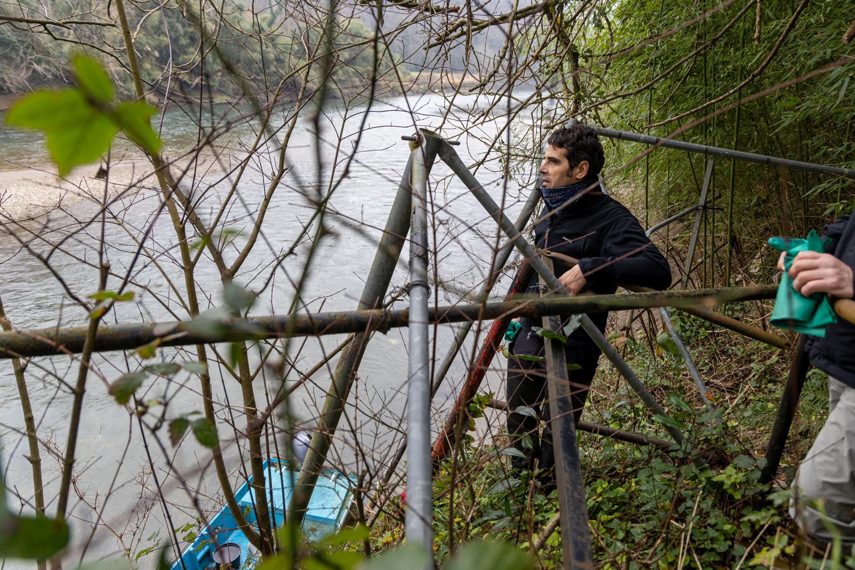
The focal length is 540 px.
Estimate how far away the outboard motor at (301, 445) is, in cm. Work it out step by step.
Edge pixels: (307, 431), (298, 462)
Real size ≈ 23.8 cm
Size in the image = √((307 - 298)² + (462 - 431)²) = 32 px
Depth = focal length · real size / size in the image = 540 · 23.8 / 32 = 401.6 cm
